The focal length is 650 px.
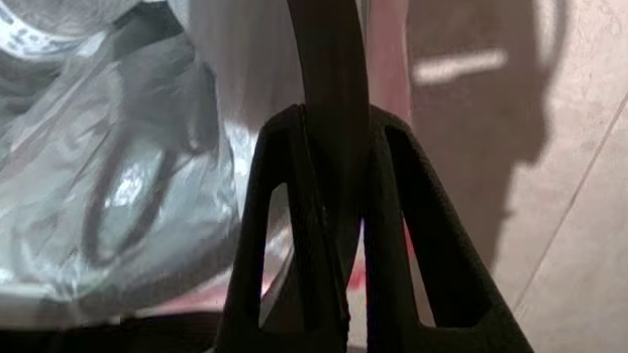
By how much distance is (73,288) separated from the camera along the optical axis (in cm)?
20.4

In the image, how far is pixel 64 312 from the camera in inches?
8.01

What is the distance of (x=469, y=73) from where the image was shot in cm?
47.1

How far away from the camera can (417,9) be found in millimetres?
443

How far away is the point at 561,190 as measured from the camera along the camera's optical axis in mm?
529

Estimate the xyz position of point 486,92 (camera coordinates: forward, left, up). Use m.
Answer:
(0.479, -0.124, 0.063)

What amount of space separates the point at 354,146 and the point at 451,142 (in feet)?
1.33

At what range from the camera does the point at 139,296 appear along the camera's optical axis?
19.9 centimetres

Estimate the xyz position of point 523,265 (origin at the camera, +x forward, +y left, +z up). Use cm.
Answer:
(57.9, -18.1, -7.7)

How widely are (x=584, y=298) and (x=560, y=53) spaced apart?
0.818 feet

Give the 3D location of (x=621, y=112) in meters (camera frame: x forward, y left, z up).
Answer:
(0.483, -0.224, 0.048)

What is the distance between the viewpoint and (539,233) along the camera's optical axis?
55.7 centimetres

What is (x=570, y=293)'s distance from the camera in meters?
0.60

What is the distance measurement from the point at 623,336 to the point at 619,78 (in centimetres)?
27.9

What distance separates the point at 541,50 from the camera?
1.503 ft
